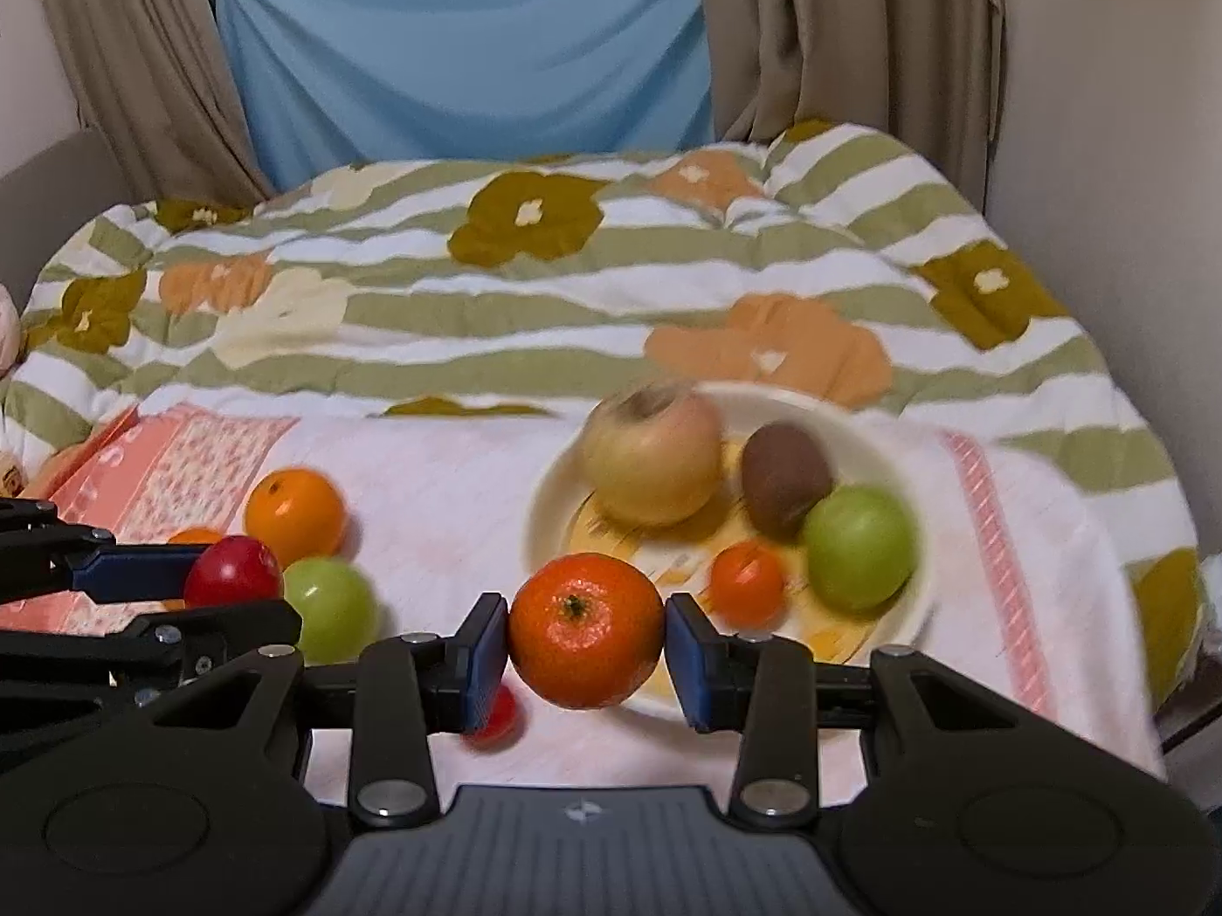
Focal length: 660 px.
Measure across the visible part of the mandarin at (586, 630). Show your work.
True span ≈ 3.3 cm
Endpoints: (586, 554), (586, 709)
Span in the image = 709 − 554 = 155 px
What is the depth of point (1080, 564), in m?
0.259
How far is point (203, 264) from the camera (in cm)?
101.9
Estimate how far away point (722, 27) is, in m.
1.037
